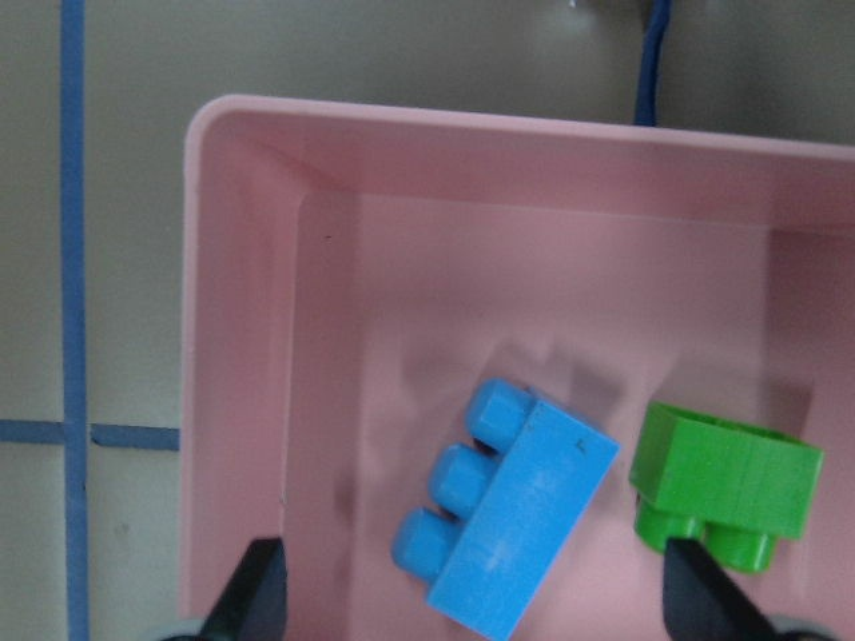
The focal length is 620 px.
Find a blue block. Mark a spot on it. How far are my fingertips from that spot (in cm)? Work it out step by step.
Where the fingertips would meet: pixel (479, 545), depth ≈ 16.0 cm
Blue block: pixel (515, 501), depth ≈ 24.8 cm
Forward = object depth − fingertip depth = 24.8 − 16.0 = 8.8 cm
Right of the fingertips ≈ 2.1 cm
Down from the fingertips ≈ 1.4 cm
Straight-line distance = √(forward² + right² + down²) = √(8.8² + 2.1² + 1.4²) = 9.2 cm
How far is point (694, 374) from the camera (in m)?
0.277
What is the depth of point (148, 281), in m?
0.273
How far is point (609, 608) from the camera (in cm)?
29.0
